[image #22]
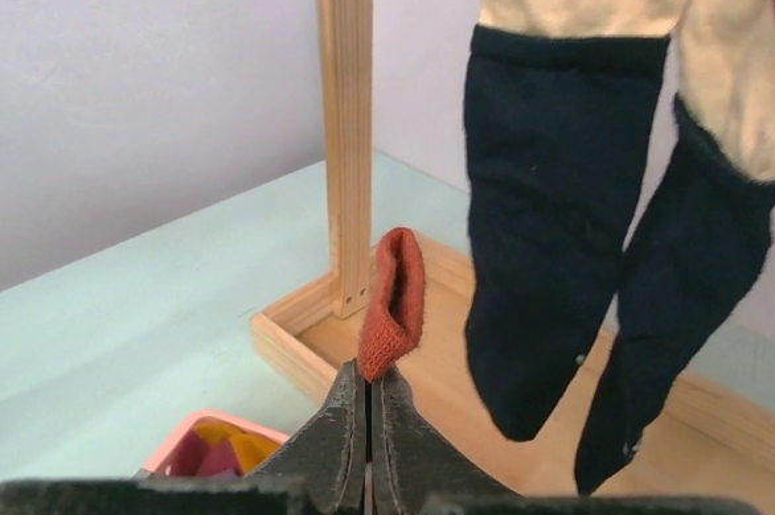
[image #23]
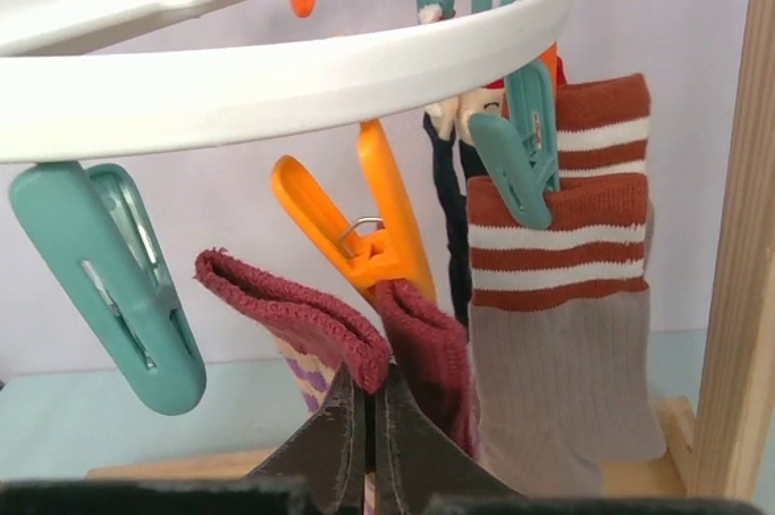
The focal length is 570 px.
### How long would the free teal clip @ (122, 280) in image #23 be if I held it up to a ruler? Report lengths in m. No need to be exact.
0.06

